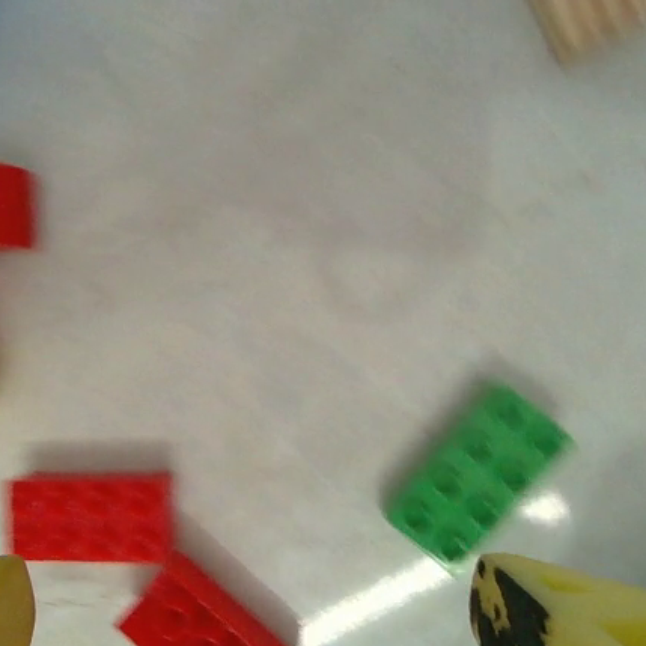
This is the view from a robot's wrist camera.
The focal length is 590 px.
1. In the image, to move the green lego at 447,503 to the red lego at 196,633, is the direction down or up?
Down.
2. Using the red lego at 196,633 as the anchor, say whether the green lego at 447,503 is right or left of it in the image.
Right.
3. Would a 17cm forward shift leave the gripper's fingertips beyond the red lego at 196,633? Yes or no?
Yes.
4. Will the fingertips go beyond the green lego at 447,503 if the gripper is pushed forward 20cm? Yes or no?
Yes.
